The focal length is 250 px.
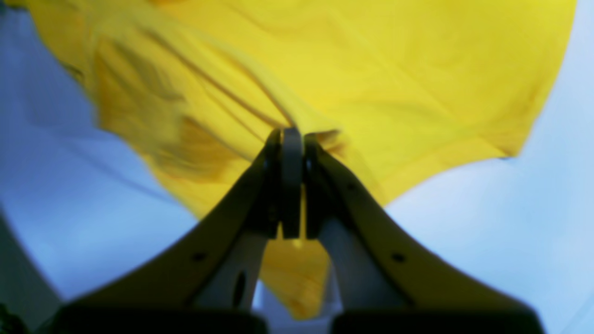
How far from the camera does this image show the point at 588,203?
15.6cm

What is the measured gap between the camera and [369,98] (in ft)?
0.561

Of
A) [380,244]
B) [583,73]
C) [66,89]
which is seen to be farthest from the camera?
[66,89]

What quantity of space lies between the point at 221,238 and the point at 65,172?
271 mm

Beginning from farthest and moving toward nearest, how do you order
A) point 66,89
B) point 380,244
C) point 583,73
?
point 66,89
point 583,73
point 380,244

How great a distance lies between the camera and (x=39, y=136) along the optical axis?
0.813 ft

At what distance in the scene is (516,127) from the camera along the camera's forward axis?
16.3cm

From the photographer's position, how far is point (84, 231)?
23.9cm

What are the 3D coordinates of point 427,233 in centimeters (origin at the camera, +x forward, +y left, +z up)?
(17.6, -9.0, -4.6)

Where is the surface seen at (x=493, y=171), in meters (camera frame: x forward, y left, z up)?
(0.166, -0.129, -0.003)

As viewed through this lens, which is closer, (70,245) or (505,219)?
(505,219)

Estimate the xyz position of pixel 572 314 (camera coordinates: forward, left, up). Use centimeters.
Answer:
(16.0, -17.8, -9.6)

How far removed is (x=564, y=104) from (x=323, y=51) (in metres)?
0.157

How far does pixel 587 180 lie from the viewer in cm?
15.6

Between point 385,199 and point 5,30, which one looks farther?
point 5,30

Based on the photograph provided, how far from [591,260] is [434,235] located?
0.309 feet

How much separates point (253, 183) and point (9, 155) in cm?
33.3

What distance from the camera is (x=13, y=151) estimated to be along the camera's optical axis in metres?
0.256

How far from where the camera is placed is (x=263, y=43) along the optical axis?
0.183 metres

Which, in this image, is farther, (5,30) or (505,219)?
(5,30)

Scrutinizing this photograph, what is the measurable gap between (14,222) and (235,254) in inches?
13.55

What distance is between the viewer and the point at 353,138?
17.2 centimetres
